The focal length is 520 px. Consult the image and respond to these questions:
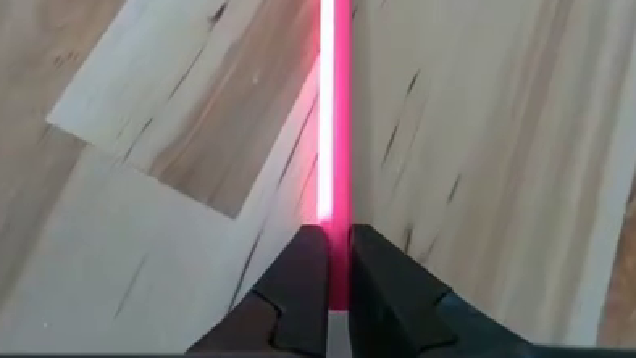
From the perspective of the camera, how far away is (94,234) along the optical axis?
0.299 feet

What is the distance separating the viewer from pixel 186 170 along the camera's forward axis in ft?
0.319

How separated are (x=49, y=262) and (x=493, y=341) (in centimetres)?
7.2

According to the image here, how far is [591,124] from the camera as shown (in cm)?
12.2

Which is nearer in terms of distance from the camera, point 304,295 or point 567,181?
point 304,295

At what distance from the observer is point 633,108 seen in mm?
126

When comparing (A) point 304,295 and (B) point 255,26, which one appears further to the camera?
(B) point 255,26

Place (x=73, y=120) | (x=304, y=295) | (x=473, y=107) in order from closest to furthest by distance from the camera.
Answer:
(x=304, y=295), (x=73, y=120), (x=473, y=107)

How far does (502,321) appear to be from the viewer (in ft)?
0.352

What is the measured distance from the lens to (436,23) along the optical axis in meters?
0.117

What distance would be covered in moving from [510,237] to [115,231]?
0.258 ft

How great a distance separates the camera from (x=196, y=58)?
10.2 centimetres

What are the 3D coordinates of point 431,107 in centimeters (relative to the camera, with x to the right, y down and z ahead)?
(2.4, -1.5, 11.3)

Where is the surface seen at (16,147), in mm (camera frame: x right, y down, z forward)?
(-54, -6, 90)

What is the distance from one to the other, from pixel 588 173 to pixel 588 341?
0.036 metres

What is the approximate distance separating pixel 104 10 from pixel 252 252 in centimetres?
5.5

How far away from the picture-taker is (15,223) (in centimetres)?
8.8

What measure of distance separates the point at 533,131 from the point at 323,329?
76mm

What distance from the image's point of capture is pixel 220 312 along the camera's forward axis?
0.309ft

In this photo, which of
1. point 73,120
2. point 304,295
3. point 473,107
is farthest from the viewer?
point 473,107

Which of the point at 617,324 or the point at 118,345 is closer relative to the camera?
the point at 118,345

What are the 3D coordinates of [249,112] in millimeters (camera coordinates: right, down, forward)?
(-14, -13, 102)
